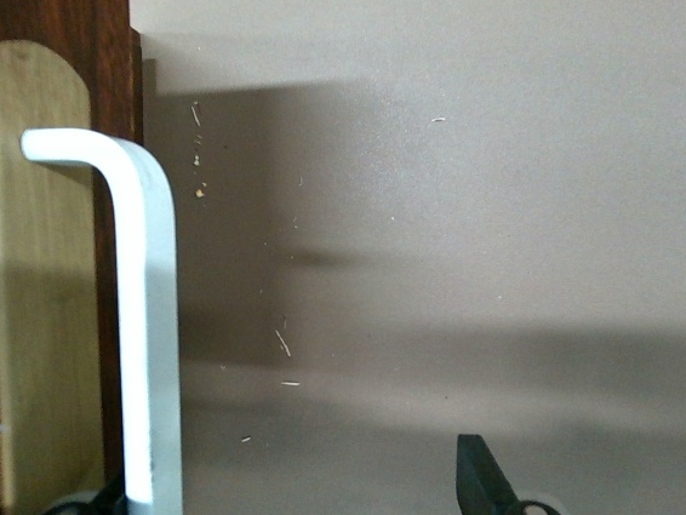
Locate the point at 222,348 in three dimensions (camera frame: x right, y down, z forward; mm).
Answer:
(-72, 55, 282)

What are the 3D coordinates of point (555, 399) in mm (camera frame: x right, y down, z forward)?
(109, 73, 237)

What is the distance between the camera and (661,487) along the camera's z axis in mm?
227

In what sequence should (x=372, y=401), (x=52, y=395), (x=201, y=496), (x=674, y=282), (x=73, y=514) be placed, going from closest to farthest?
(x=73, y=514)
(x=52, y=395)
(x=674, y=282)
(x=372, y=401)
(x=201, y=496)

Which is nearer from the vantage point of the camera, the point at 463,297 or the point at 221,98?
the point at 463,297

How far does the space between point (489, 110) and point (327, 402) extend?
7.09 inches

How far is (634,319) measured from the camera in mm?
225

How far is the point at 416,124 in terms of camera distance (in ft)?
0.803

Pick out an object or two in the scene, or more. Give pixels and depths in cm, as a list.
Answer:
- white handle [152, 335]: 10.9 cm

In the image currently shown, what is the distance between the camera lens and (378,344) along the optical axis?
0.258 m

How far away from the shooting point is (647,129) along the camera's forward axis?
21.8 centimetres

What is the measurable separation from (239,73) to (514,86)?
0.149 metres

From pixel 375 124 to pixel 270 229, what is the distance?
0.269 feet

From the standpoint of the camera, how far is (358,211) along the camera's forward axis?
0.256 m

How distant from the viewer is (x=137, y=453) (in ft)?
0.362

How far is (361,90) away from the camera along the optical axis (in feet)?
0.822

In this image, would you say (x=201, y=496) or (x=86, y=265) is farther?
(x=201, y=496)

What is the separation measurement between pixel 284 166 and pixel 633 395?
0.216 m
